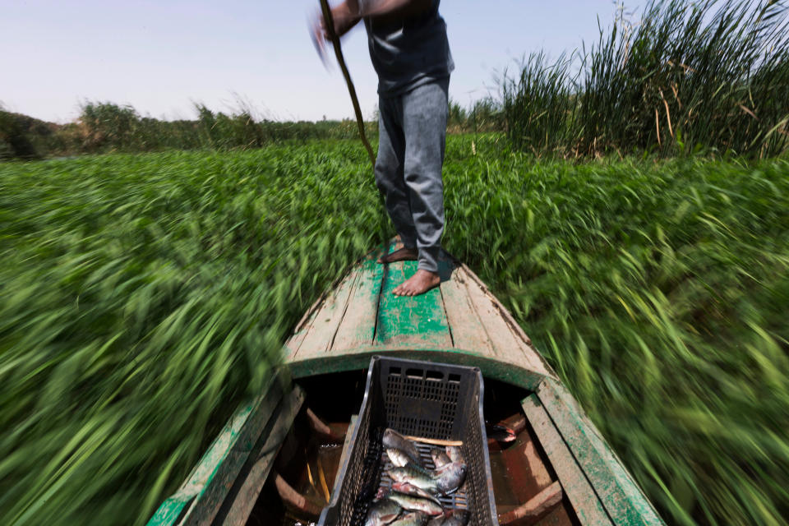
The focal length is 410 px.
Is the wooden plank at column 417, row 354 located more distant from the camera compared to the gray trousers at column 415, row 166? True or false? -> false
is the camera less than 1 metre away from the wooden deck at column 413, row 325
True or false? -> false
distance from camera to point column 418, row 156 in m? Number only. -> 1.76
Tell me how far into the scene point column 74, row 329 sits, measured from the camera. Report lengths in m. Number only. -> 1.22
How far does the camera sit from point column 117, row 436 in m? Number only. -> 1.03
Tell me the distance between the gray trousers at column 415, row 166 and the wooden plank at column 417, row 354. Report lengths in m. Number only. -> 0.82
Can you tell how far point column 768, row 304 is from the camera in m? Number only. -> 1.34
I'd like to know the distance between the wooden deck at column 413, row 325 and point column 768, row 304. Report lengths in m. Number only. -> 1.18
